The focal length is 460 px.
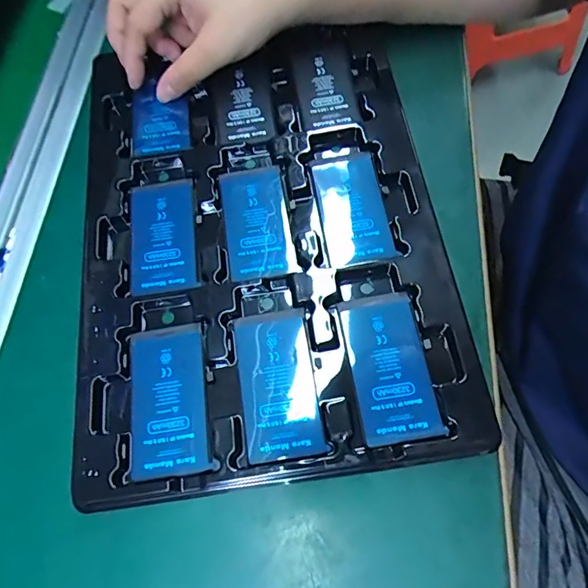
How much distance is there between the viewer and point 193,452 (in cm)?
25.3

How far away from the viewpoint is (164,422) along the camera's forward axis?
0.261 metres

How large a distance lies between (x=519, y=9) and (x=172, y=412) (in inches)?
15.32

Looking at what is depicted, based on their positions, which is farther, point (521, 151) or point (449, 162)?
point (521, 151)

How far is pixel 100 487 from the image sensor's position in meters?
0.243

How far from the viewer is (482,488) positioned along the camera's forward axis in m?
0.243

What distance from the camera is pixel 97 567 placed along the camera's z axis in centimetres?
24.2

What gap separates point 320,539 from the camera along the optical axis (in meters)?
0.238

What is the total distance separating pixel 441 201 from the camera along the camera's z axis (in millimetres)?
310

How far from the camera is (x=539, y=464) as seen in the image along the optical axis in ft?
1.063

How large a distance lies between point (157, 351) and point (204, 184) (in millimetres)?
118

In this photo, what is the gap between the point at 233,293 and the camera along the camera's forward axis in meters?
0.284

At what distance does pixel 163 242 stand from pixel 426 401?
19.2 cm

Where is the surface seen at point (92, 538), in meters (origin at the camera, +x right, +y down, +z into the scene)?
(-0.107, 0.130, 0.246)

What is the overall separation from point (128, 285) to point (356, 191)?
0.162 m

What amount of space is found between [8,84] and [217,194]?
262 mm

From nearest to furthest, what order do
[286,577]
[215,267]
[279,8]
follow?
[286,577], [215,267], [279,8]

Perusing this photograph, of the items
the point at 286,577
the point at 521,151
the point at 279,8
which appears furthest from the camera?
the point at 521,151

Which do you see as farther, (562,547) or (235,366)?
(562,547)

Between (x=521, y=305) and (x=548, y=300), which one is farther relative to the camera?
(x=521, y=305)

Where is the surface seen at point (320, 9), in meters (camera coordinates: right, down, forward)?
(0.019, -0.209, 0.341)

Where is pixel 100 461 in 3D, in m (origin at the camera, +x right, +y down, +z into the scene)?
(-0.103, 0.089, 0.248)

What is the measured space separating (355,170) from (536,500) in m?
0.261
